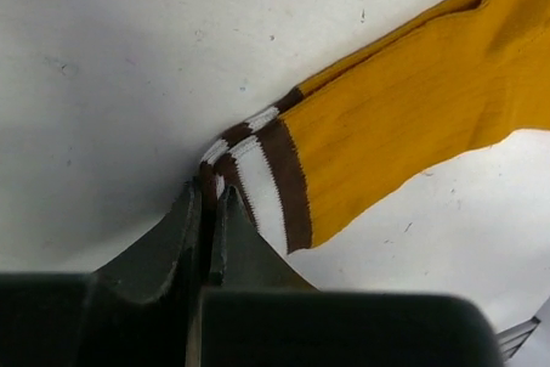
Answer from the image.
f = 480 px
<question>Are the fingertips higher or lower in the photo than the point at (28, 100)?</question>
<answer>lower</answer>
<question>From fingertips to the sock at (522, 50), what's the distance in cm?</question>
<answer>15 centimetres</answer>
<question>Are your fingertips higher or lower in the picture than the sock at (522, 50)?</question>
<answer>lower</answer>
